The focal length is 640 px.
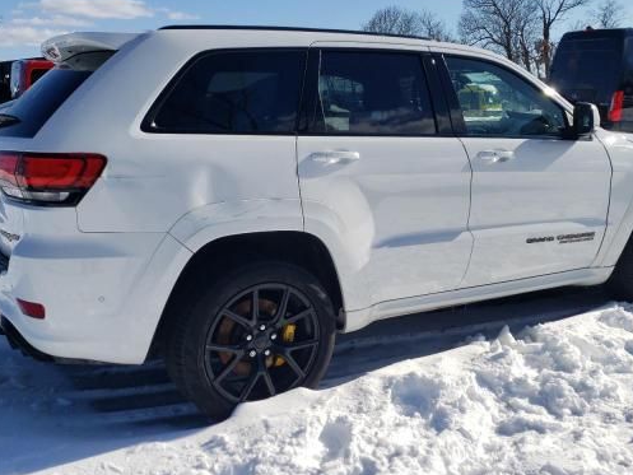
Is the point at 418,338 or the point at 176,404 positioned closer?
the point at 176,404

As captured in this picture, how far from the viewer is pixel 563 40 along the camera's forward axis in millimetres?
11369

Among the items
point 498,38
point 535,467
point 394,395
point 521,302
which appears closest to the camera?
point 535,467

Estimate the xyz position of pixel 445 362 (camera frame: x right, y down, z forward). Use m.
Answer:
(0.70, 0.68, 3.48)

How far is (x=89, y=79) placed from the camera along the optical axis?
9.20 ft

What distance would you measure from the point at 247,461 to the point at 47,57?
7.27ft

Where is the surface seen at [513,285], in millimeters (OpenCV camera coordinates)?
(1184, 290, 3844)

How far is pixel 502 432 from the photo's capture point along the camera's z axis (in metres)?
2.83

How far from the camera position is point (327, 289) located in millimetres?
3308

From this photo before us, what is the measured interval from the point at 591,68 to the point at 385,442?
10141mm

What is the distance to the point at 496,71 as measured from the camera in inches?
152

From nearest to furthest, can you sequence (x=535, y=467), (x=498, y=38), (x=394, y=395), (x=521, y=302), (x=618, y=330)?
1. (x=535, y=467)
2. (x=394, y=395)
3. (x=618, y=330)
4. (x=521, y=302)
5. (x=498, y=38)

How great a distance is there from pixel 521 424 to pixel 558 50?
1026 cm

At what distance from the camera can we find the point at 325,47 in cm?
322

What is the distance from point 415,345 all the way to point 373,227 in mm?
1127

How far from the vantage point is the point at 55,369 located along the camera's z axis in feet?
12.2

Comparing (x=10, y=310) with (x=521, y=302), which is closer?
(x=10, y=310)

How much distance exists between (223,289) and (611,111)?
9832 millimetres

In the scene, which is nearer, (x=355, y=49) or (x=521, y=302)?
(x=355, y=49)

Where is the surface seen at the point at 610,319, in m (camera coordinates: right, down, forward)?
(1.88, 0.52, 4.09)

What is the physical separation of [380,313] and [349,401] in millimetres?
546

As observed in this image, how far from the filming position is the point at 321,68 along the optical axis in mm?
3172

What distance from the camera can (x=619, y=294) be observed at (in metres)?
4.53
